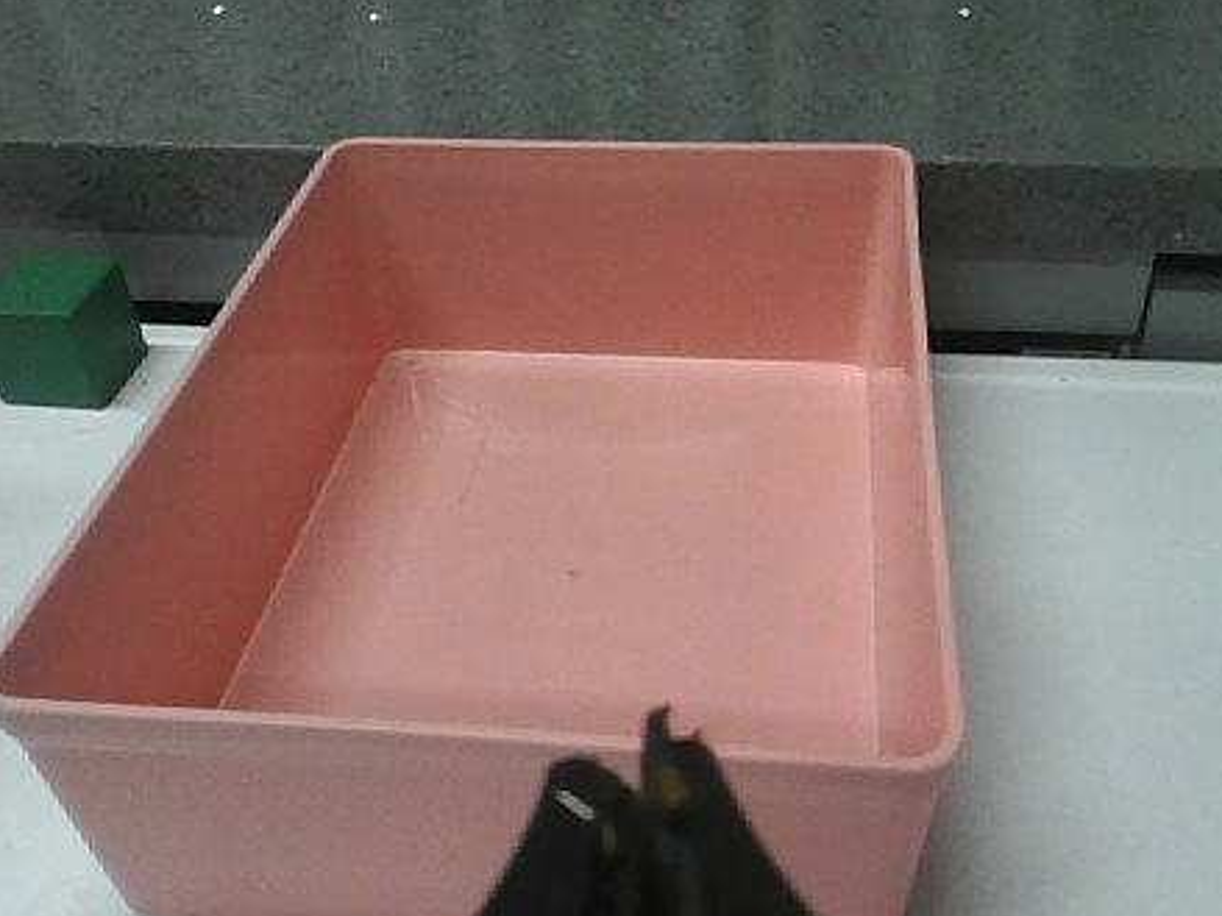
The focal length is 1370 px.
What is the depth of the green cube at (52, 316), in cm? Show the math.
True size ≈ 7.0 cm
Edges: (33, 257), (82, 405)
Size in pixels = √((82 - 33)² + (405 - 257)²) = 156 px
Distance from the camera = focal length × true size / size in pixels = 1370 × 7.0 / 156 = 61.5 cm
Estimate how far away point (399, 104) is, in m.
0.623
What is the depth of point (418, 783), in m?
0.334
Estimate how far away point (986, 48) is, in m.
0.642
